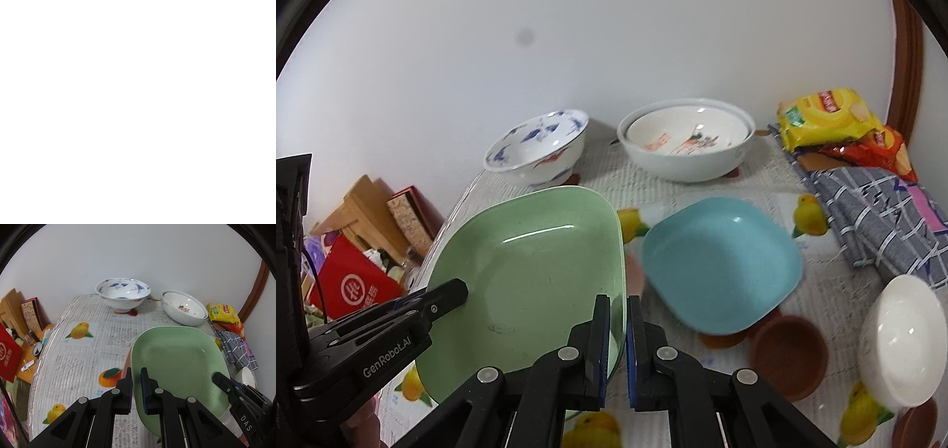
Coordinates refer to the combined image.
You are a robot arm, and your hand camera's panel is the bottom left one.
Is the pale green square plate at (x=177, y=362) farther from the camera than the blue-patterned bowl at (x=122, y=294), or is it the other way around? The blue-patterned bowl
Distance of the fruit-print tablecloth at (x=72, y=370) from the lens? 0.205 metres
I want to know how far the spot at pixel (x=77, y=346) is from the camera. 0.244 metres
